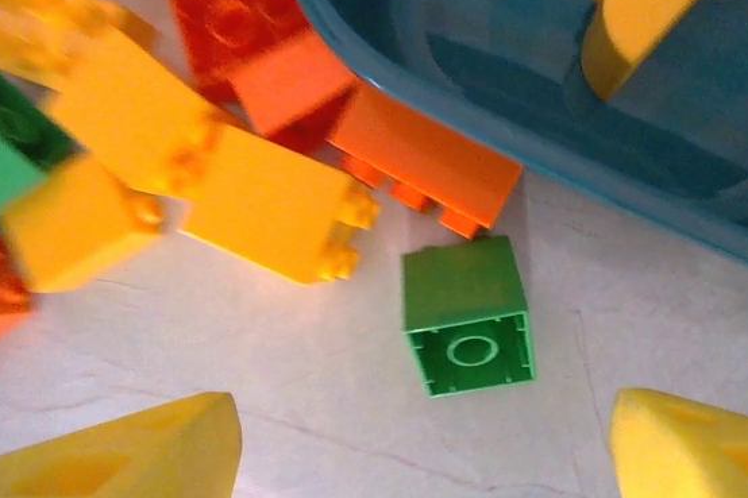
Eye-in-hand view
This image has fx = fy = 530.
Was the camera aimed too far right to have the square yellow brick @ <80, 223> centred?
Answer: Yes.
If this photo were rotated a full 360 degrees, would the stray orange brick @ <386, 139> end up to the left or right of the square yellow brick @ <80, 223>?
Answer: Right.
